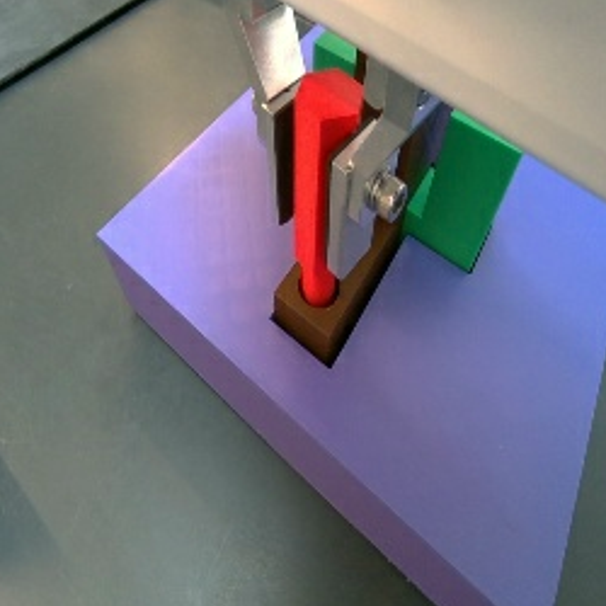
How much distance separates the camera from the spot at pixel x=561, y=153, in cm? 6.2
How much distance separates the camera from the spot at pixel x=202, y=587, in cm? 17.4
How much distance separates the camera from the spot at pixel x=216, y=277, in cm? 18.6
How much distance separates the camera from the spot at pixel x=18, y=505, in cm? 18.8
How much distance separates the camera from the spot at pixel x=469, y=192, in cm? 16.9
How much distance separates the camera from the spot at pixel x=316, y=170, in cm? 12.8
